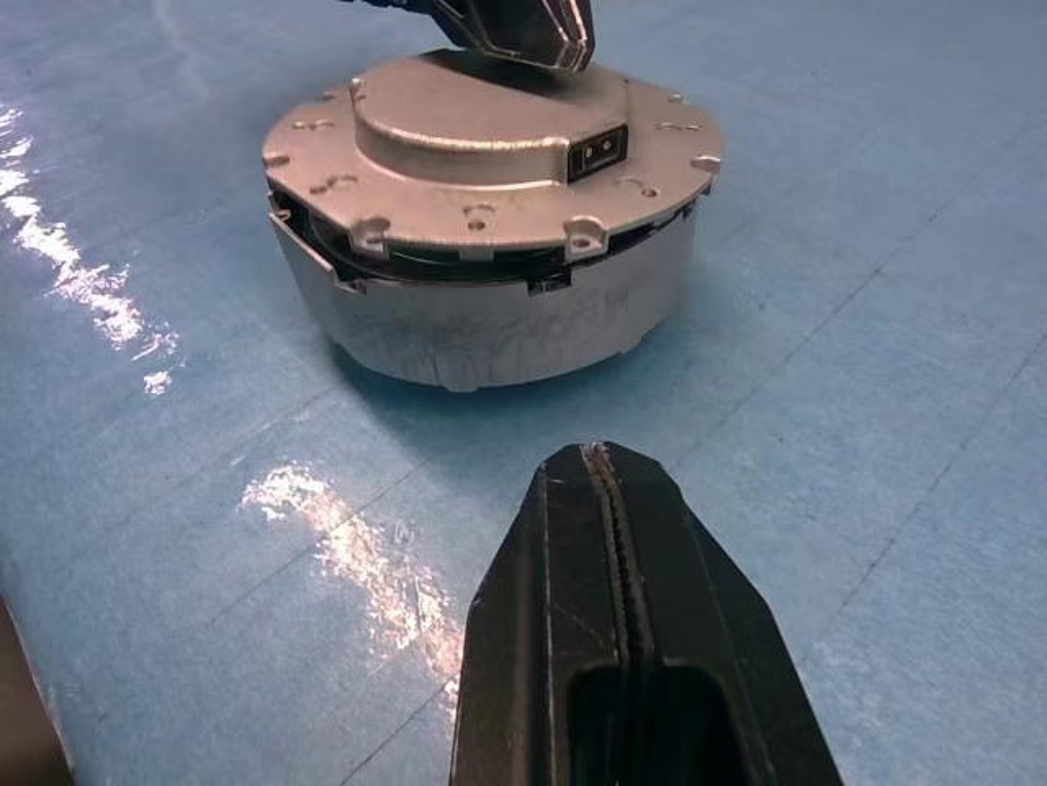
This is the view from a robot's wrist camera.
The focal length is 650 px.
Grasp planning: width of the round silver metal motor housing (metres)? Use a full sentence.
In reality, the round silver metal motor housing is 0.092 m wide.

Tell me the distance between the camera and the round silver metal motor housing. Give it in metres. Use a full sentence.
Seen from the camera, the round silver metal motor housing lies at a depth of 0.123 m.

